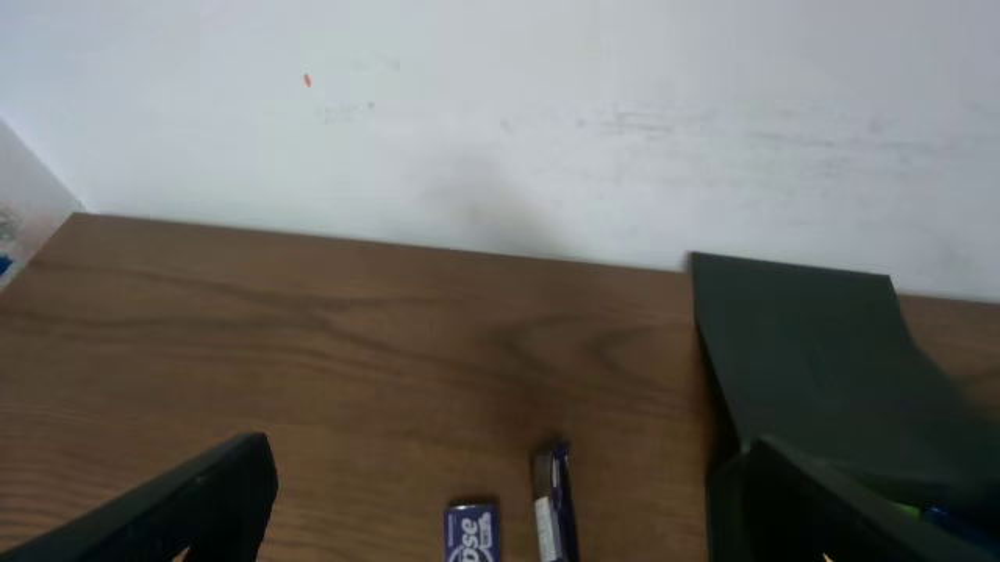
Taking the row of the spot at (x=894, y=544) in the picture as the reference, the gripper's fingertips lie above it.
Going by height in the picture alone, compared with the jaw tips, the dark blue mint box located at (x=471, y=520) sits lower.
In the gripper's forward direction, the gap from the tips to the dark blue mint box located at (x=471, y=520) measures 7 inches.
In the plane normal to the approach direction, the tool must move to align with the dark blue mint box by 1 inch left and 10 inches down.
